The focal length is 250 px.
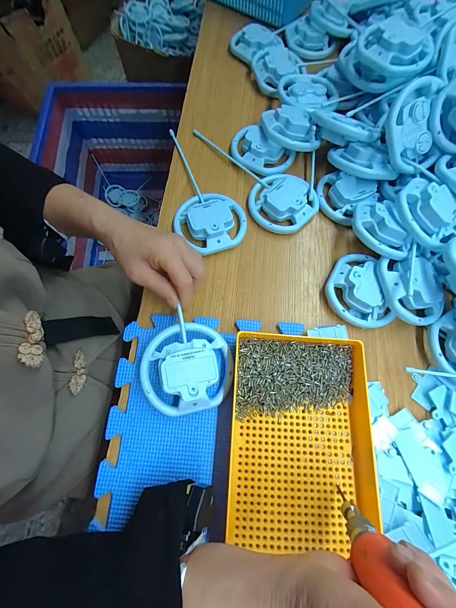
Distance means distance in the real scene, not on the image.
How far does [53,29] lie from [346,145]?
1708 mm

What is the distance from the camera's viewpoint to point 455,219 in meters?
0.311

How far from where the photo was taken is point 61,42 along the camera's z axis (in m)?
1.241

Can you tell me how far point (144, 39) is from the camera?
43.66 inches

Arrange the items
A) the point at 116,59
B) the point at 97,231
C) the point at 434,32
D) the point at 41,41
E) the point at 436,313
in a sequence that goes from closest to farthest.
the point at 97,231 → the point at 436,313 → the point at 434,32 → the point at 41,41 → the point at 116,59

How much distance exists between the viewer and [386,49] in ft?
1.192

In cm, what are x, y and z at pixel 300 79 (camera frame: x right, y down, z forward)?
(12.9, -40.0, 44.2)

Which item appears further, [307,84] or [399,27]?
[307,84]

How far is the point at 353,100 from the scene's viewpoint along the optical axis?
1.395ft

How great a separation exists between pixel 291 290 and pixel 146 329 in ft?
0.658

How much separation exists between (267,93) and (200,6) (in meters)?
1.072

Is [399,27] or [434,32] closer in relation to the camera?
[399,27]

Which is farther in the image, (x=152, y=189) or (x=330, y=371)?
(x=152, y=189)

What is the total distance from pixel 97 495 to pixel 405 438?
34.9 cm

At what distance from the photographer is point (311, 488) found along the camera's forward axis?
0.862 feet

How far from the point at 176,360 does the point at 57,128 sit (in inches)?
54.41

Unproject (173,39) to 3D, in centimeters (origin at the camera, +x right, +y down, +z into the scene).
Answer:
(-23.8, -116.5, 109.3)

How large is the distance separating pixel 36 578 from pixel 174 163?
1.677 feet

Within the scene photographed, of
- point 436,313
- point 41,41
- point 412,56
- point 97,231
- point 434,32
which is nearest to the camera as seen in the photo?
point 97,231

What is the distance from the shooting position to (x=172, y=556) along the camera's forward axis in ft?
0.670

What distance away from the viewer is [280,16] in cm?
51.2

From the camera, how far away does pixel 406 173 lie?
354 mm

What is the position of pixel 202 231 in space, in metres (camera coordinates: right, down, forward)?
(-0.035, -0.101, 0.344)
